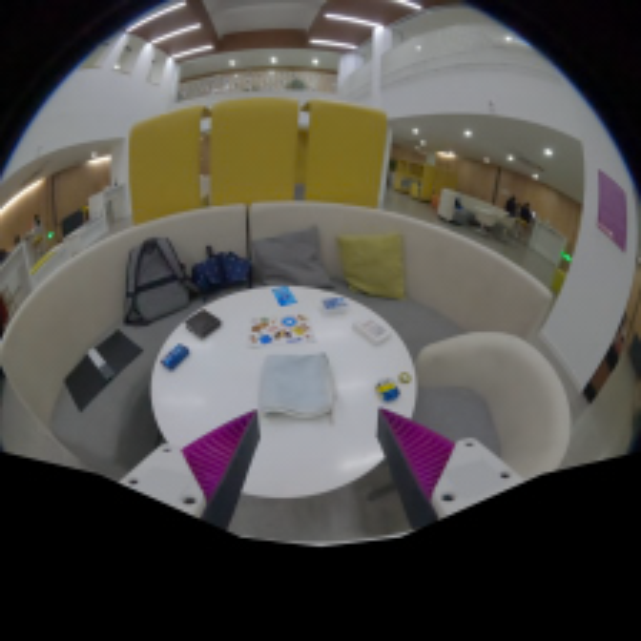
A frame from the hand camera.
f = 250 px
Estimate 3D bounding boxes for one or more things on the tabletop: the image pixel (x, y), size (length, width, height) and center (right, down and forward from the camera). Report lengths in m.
1. blue and yellow object: [387, 390], [0.055, 0.055, 0.024], [0.183, 0.193, 0.649] m
2. light blue folded cloth: [290, 384], [0.198, 0.188, 0.018], [-0.063, 0.174, 0.652] m

